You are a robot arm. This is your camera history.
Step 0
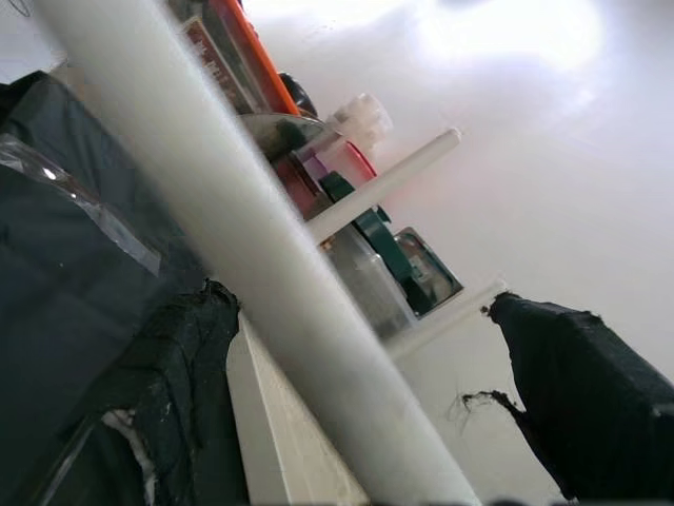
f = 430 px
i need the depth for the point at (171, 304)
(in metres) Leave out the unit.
0.084
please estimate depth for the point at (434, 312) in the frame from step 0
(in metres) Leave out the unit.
0.925
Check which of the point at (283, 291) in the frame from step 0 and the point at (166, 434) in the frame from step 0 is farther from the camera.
point at (283, 291) in the frame from step 0
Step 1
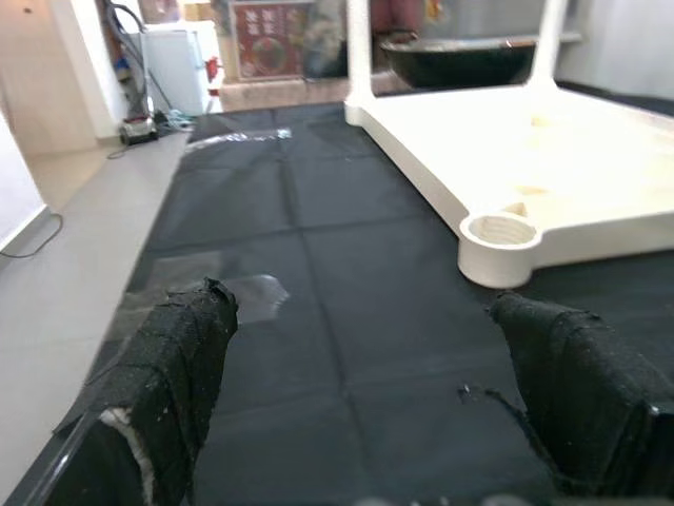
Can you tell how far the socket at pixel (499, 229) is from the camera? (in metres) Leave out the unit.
0.318
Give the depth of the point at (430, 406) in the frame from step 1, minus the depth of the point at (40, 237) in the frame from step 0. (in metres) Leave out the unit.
-0.064
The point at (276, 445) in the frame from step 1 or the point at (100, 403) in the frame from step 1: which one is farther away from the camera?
point at (276, 445) in the frame from step 1
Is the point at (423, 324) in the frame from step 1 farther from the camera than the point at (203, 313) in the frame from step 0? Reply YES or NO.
YES.
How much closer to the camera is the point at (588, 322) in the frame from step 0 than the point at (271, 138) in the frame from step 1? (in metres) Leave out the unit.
0.596
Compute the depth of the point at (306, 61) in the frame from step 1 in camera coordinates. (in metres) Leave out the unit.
1.144
